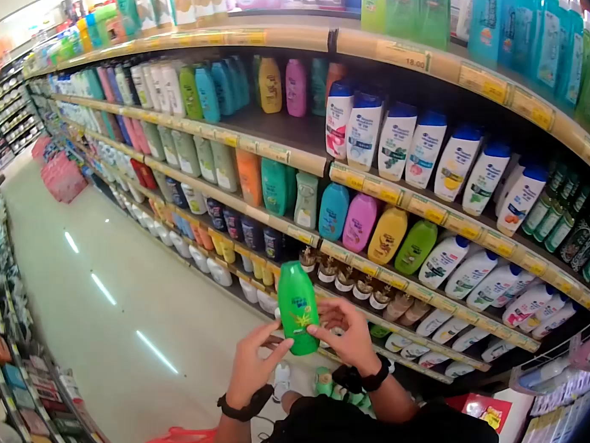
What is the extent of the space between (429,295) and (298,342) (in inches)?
17.88

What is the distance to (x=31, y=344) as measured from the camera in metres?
0.974

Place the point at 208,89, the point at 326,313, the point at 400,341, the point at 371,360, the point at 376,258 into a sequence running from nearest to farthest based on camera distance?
the point at 371,360
the point at 326,313
the point at 208,89
the point at 376,258
the point at 400,341

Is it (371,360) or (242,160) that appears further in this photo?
(242,160)

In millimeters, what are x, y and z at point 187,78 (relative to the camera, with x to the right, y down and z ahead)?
(-287, -401, 604)

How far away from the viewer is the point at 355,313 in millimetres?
405

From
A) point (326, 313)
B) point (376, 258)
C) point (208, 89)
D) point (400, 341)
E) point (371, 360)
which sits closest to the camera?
point (371, 360)

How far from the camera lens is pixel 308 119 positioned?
2.374 feet

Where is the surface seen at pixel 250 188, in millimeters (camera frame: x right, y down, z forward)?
(-135, -101, 781)

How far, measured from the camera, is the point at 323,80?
62.1 centimetres

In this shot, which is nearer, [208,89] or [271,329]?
[271,329]

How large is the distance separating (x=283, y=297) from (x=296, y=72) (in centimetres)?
54.3

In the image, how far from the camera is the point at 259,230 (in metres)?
0.968

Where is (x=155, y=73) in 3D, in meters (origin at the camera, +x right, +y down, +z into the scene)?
(-0.405, -0.450, 0.614)

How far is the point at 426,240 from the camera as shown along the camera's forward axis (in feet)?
1.954

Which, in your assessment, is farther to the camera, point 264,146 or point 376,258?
point 376,258

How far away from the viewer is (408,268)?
0.663 metres

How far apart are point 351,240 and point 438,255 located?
0.803 feet

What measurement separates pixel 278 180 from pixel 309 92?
262 millimetres

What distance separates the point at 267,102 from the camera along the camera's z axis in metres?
0.684

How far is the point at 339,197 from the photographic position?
2.109 feet

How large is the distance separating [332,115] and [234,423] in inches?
23.42

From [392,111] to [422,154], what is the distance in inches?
3.91
